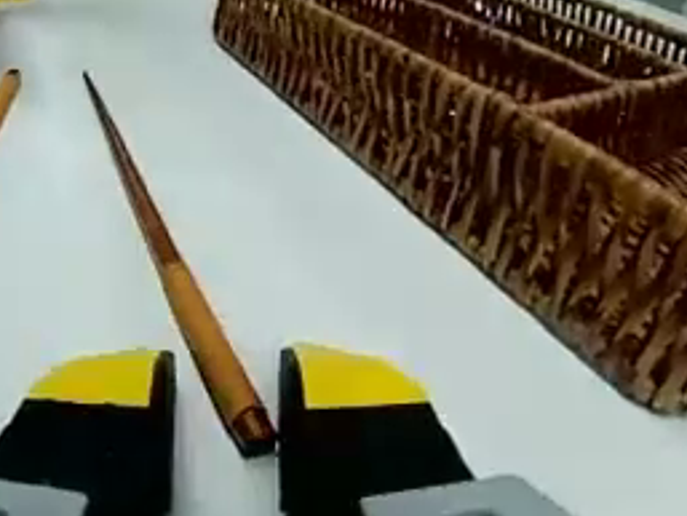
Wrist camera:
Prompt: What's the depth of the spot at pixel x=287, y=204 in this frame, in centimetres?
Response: 20.2 centimetres from the camera.

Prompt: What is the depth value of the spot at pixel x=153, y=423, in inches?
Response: Depth: 3.5 inches.

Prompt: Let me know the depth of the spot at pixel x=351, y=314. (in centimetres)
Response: It's roughly 16.2 centimetres from the lens.

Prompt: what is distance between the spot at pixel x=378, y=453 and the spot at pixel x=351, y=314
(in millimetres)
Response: Just about 76 millimetres.

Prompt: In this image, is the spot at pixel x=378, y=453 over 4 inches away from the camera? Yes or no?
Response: no

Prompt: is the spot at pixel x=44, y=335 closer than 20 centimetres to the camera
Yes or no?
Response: yes

